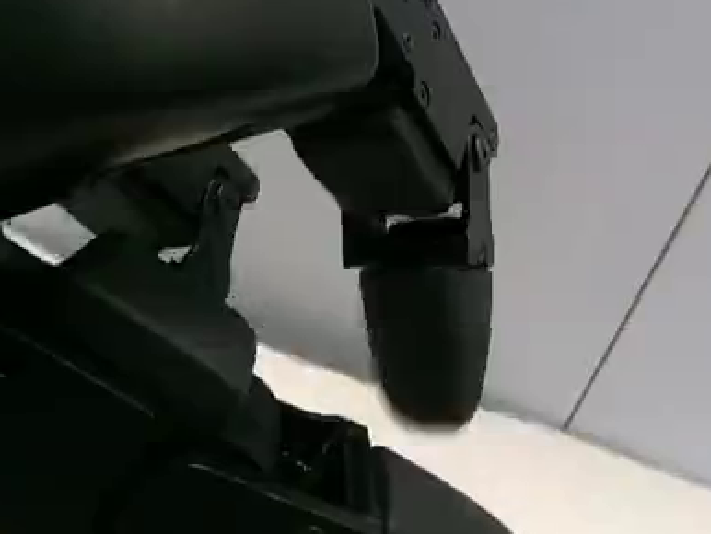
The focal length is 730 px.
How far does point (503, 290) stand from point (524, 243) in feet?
0.092

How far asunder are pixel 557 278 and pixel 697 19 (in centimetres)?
14.1

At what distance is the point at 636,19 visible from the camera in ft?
1.063

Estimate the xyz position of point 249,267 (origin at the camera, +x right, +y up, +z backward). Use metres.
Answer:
(-0.062, -0.001, -0.431)

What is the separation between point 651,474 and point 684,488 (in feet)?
0.065

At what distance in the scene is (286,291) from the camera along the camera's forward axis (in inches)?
16.86

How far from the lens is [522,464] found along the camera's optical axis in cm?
38.1

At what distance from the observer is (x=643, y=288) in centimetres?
36.8

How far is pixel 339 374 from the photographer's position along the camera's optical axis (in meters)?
0.435

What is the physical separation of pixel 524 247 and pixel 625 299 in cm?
5.9

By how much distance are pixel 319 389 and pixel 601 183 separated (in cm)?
19.0

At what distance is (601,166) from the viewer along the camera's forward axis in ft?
1.152

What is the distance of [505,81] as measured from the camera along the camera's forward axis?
0.349 meters

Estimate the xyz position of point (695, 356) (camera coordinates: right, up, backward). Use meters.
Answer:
(0.179, -0.047, -0.374)

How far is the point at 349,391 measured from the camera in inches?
16.55

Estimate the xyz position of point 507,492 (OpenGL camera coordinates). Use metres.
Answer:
(0.076, -0.113, -0.359)

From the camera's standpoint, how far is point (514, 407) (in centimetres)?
41.3

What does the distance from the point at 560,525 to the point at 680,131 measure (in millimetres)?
198
